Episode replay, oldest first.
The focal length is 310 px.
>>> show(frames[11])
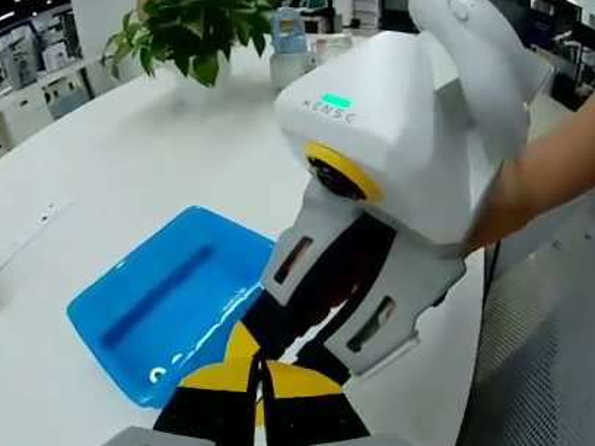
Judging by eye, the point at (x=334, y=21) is 1675 millimeters from the camera.
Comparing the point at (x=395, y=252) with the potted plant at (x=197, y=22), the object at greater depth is the potted plant at (x=197, y=22).
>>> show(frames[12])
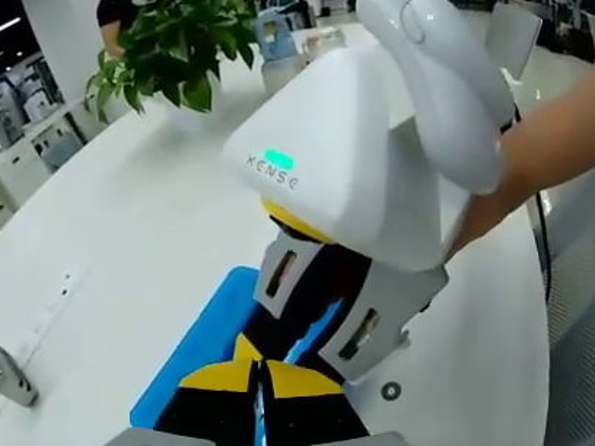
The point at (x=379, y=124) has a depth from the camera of 65 millimeters.
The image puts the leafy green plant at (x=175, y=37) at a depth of 422 millimeters.
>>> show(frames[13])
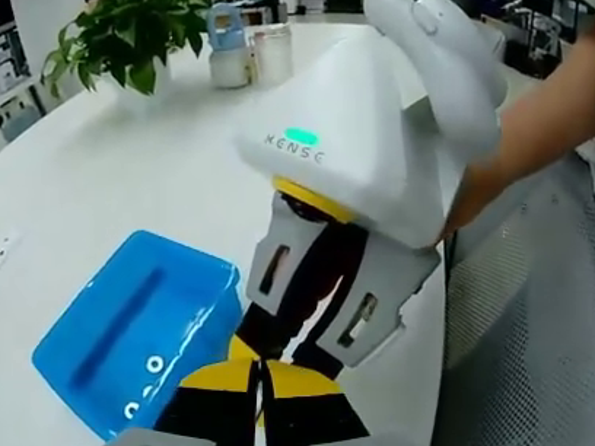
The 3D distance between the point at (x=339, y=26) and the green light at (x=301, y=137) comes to 1414 millimeters.
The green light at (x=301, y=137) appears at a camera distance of 73 millimeters.
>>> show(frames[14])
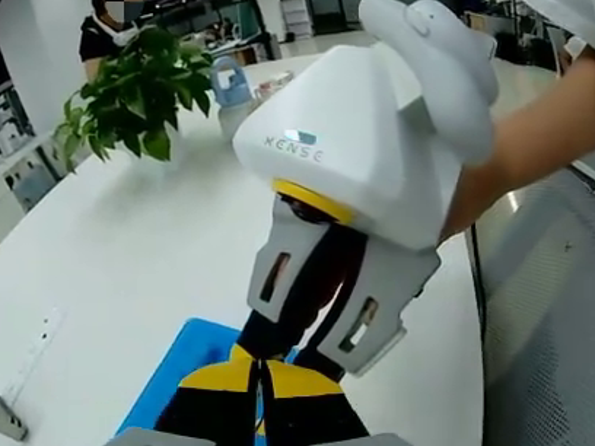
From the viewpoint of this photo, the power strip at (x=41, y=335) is 342 millimeters away.
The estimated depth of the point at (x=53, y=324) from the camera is 359 millimeters.
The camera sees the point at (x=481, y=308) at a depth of 287 millimeters.
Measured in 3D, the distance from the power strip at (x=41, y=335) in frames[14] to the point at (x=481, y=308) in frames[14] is 622 millimeters.
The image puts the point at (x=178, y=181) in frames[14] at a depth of 616 millimeters.
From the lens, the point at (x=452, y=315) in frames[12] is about 239 millimeters away.
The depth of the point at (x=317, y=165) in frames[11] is 87 millimeters.
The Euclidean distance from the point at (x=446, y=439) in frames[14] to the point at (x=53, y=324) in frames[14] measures 550 millimeters.
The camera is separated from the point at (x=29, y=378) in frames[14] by 280 millimeters.
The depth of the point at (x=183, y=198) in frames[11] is 389 millimeters.
